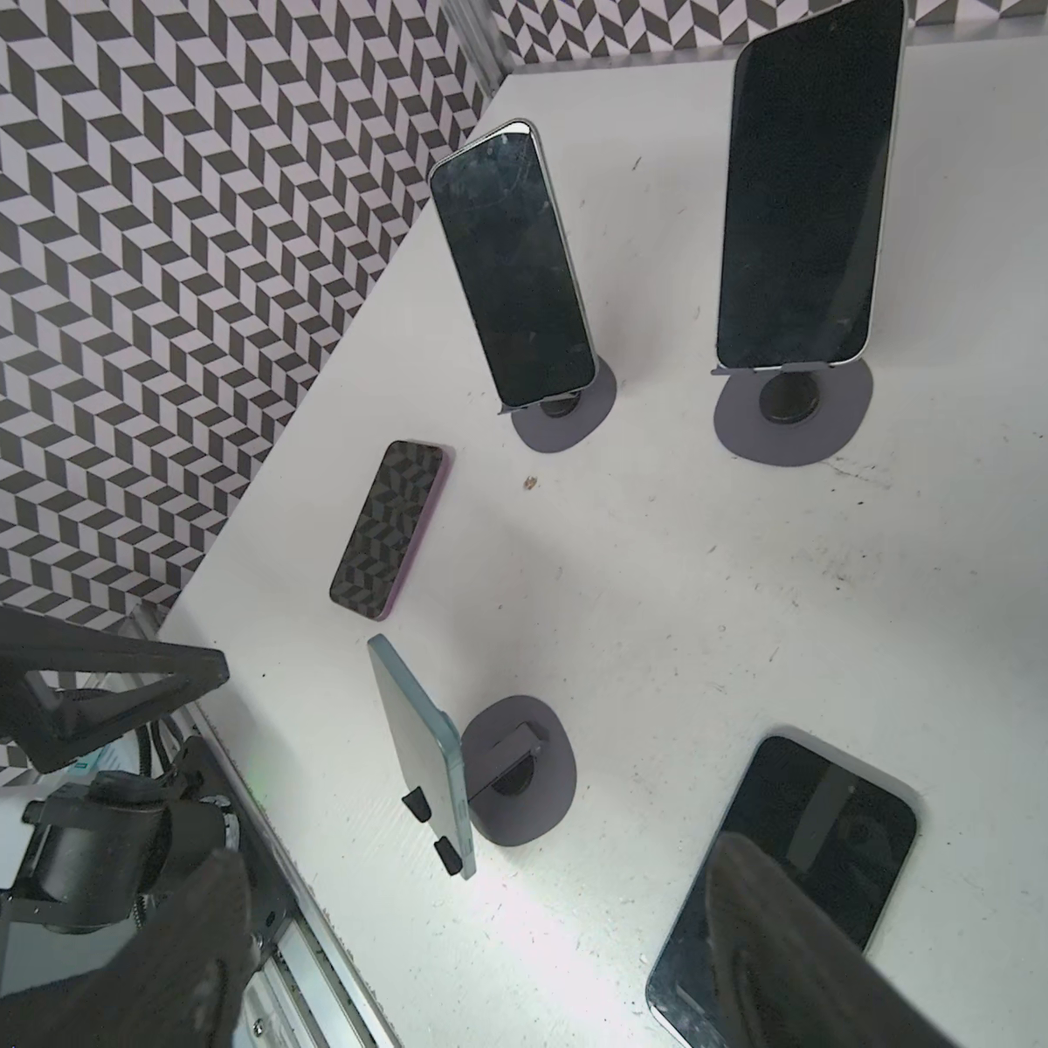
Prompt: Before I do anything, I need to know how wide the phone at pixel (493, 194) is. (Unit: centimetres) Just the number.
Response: 6.8

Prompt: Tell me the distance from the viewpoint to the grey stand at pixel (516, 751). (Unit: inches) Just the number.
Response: 14.1

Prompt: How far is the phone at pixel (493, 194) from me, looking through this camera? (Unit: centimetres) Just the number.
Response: 34.6

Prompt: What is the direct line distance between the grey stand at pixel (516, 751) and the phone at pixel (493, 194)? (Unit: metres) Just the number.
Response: 0.315

